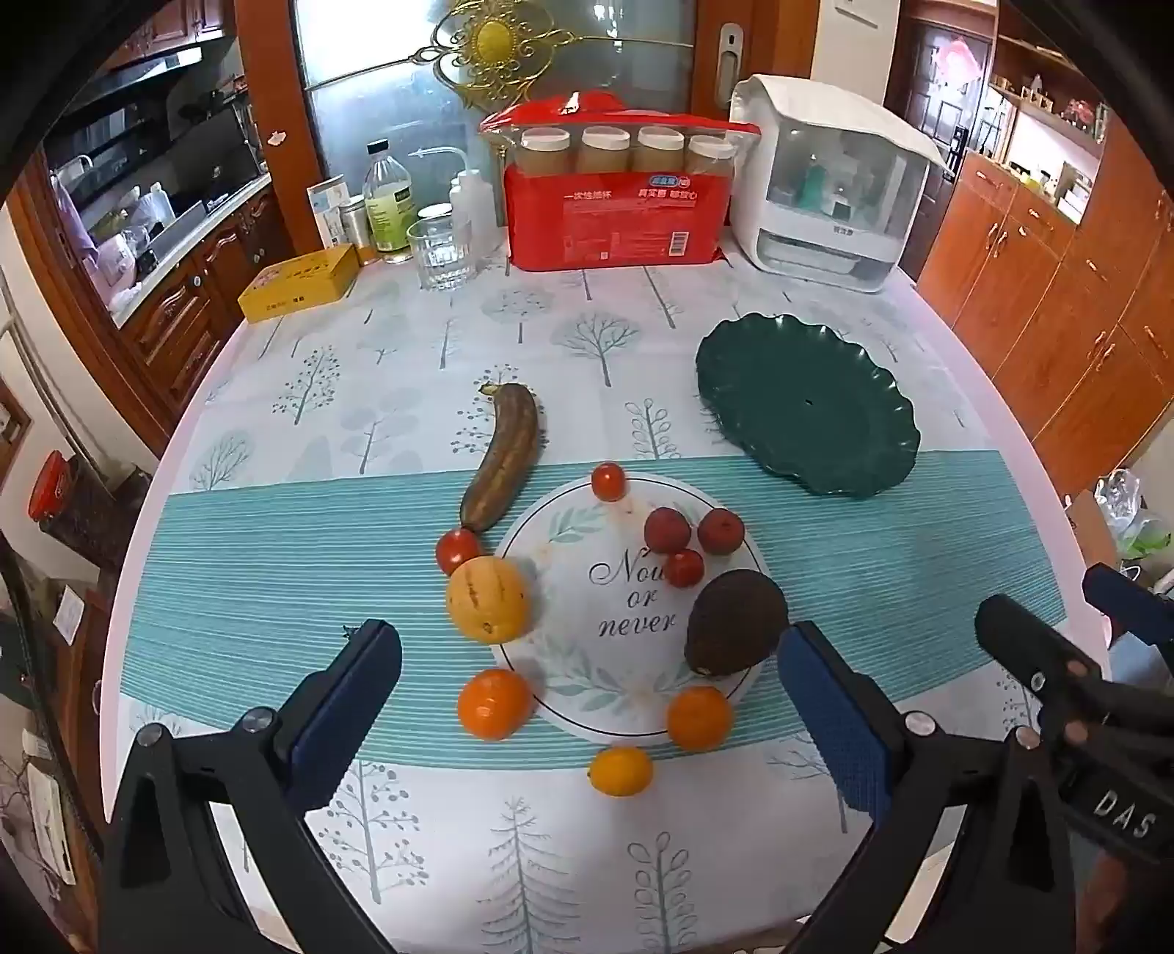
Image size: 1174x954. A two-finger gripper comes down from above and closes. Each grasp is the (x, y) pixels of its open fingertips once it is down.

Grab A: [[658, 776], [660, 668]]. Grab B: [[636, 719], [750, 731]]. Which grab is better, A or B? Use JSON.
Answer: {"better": "B", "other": "slips"}

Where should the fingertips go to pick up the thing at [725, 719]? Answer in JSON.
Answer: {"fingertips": [[679, 675], [710, 764]]}

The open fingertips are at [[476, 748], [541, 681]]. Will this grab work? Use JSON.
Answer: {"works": true}

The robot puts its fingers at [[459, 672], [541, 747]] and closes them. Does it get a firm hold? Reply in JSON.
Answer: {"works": true}

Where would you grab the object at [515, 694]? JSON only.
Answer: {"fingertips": [[473, 751], [528, 663]]}

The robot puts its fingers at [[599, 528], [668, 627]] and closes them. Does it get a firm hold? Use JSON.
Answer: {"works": false, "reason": "misses"}

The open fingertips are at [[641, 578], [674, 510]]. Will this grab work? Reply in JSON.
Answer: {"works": true}

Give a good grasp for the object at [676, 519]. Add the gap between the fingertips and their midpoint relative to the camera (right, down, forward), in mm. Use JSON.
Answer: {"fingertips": [[639, 508], [707, 603]], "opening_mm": 88, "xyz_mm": [63, 40, 317]}

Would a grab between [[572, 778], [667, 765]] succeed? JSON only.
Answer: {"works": true}

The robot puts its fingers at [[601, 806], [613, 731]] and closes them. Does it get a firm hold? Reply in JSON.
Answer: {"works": true}

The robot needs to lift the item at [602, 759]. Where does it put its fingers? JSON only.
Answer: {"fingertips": [[599, 808], [638, 732]]}

